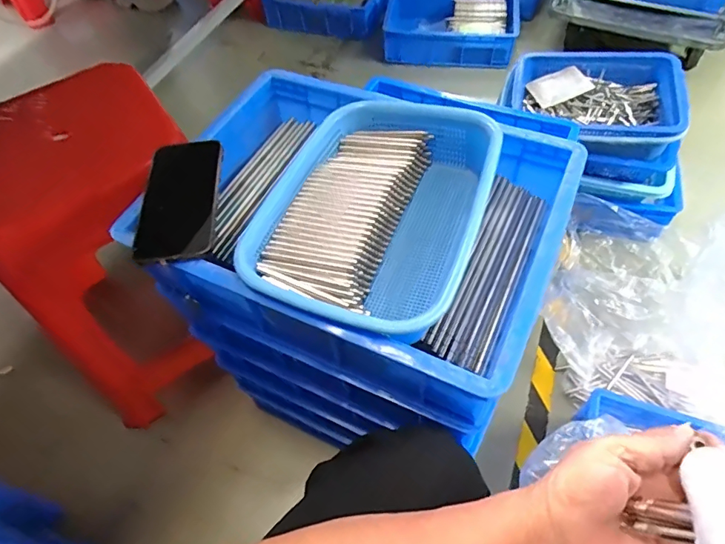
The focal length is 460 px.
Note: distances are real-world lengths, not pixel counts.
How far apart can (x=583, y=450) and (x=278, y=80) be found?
1.740 feet

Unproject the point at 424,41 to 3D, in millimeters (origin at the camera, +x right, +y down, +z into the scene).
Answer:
(191, -711, 1428)

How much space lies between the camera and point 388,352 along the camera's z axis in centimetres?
38.0

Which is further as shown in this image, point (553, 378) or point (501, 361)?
point (553, 378)

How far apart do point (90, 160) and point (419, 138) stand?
527mm

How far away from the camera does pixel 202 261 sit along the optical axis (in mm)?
431

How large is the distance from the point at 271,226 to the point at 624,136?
0.723 m

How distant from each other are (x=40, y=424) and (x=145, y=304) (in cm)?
41.3

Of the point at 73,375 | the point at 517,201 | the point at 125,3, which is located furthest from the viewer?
the point at 125,3

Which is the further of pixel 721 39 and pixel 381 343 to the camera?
pixel 721 39

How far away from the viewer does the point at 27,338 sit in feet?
3.547

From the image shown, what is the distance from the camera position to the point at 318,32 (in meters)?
1.615

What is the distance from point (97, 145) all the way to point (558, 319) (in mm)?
853

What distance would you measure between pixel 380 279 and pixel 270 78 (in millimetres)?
310

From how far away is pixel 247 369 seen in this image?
0.675 m

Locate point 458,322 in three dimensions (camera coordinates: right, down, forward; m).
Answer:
(0.093, 0.049, 0.449)

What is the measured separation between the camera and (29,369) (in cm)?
111.8

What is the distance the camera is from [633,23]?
1258mm

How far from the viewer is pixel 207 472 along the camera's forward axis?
83.6cm

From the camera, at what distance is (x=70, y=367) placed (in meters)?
1.101

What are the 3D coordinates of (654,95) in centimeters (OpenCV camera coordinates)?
(59.3, -35.8, 94.0)

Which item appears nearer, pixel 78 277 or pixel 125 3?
pixel 78 277

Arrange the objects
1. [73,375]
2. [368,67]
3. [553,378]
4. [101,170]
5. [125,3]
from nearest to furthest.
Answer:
[101,170] < [553,378] < [73,375] < [368,67] < [125,3]
